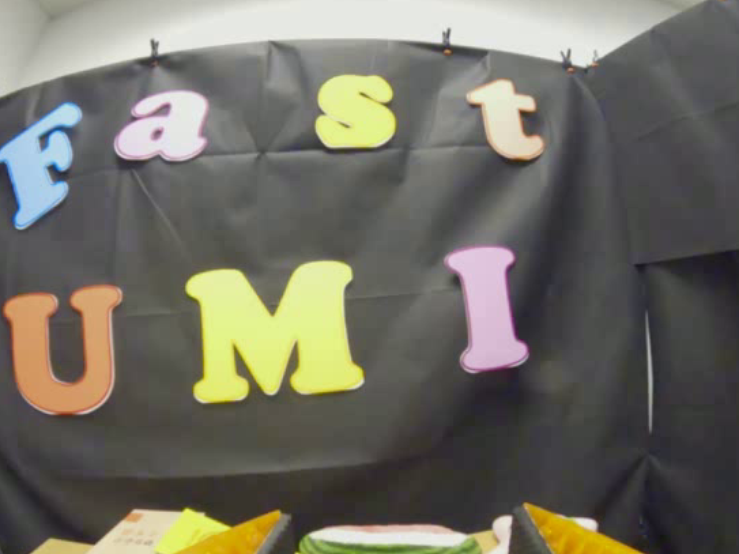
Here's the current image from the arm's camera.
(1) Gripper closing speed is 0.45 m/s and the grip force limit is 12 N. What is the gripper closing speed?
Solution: The gripper closing speed is 0.45 m/s.
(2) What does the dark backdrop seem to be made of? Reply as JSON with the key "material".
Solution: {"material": "fabric"}
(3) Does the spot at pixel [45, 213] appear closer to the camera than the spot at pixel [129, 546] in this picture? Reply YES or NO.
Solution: NO
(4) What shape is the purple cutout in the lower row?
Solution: A capital letter I
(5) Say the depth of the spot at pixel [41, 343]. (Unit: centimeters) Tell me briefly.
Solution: Roughly 84 centimetres.
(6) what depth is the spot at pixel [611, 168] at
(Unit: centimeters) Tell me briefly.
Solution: Somewhere near 108 centimetres.
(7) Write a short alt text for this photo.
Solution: Colorful cutout letters hang on a black backdrop above a few partly visible items and two gripper fingers.
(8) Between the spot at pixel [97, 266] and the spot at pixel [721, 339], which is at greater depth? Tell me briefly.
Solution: The spot at pixel [97, 266].
